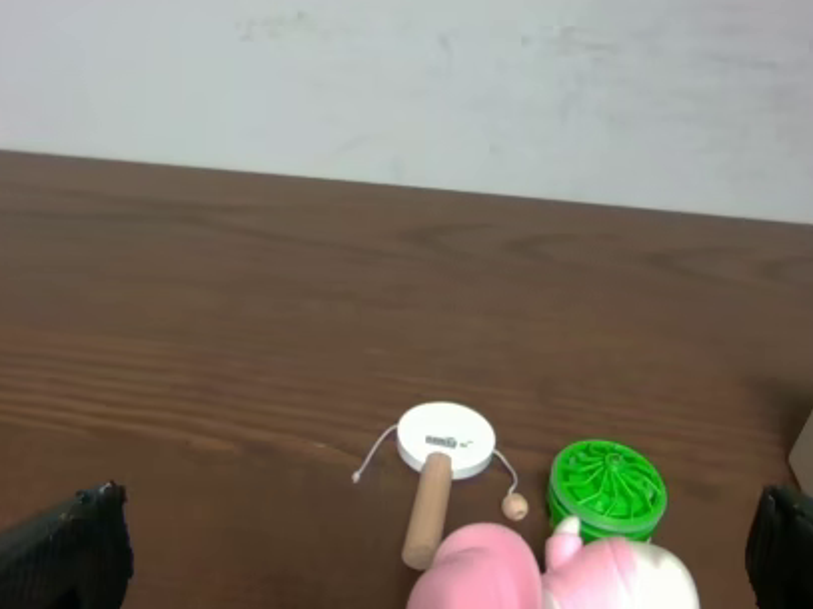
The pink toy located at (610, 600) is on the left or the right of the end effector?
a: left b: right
b: right
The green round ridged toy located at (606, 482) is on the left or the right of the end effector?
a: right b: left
a: right
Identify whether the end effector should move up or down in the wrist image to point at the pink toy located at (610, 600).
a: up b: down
b: down
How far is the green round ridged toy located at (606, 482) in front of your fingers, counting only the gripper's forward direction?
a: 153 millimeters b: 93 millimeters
a: 153 millimeters
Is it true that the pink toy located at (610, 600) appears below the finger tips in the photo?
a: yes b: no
a: yes
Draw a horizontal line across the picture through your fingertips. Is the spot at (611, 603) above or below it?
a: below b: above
a: below
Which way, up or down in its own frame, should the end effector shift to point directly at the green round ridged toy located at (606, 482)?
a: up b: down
b: down
